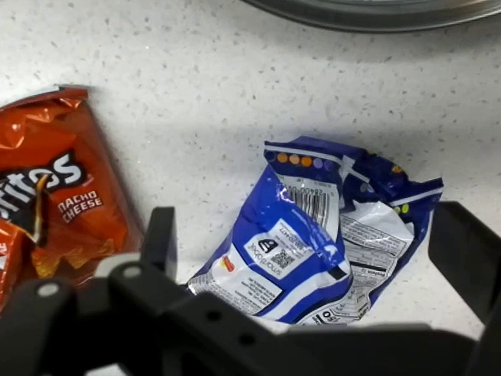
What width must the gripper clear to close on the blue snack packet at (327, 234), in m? approx. 0.096m
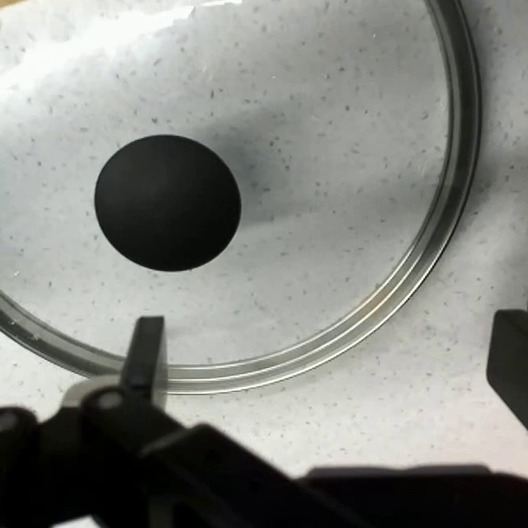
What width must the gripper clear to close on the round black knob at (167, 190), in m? approx. 0.058m
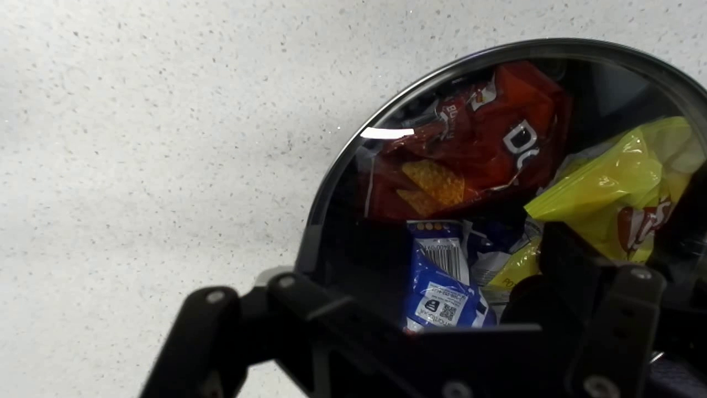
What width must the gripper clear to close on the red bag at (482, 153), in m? approx. 0.070m
